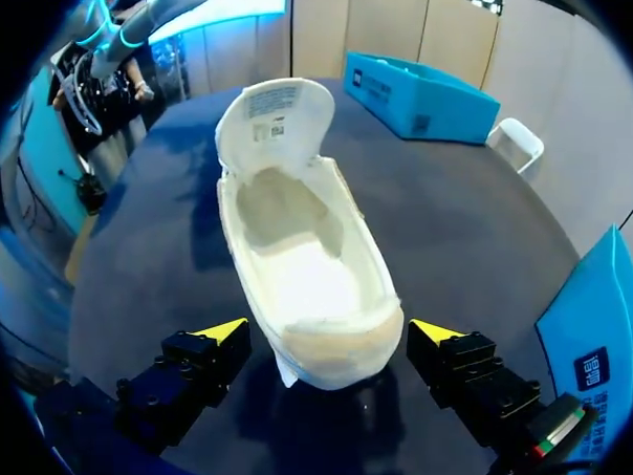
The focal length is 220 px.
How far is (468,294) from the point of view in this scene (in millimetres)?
198

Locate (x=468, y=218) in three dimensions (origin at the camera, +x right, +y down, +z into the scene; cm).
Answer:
(22.2, -2.9, 26.7)

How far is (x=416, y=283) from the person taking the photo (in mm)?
209

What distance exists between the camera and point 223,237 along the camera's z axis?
0.798 feet

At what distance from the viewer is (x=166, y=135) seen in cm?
44.1

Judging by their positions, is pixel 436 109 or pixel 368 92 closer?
pixel 436 109

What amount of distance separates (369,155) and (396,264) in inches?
8.25

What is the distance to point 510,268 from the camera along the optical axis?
8.44 inches

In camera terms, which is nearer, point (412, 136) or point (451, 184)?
point (451, 184)

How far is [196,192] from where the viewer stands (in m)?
0.293

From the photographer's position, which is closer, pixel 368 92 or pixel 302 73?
pixel 368 92

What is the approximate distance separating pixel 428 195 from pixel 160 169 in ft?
1.572

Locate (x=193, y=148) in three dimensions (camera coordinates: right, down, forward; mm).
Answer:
(-257, -185, 379)

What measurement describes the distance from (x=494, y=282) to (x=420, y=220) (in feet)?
0.422

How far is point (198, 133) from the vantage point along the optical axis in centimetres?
42.3

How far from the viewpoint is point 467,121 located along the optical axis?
37.4 cm

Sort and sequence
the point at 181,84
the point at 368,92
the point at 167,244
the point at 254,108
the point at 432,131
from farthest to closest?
the point at 181,84 > the point at 368,92 > the point at 432,131 > the point at 167,244 > the point at 254,108

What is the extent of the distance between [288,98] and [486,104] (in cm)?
52.8

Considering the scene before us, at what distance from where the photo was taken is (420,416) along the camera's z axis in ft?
0.420

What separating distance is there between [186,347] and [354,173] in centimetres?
30.5

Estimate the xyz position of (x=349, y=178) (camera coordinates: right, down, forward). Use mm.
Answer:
(47, -85, 307)

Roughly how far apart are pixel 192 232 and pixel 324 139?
0.275 metres

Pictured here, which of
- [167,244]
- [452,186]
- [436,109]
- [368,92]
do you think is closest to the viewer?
[167,244]
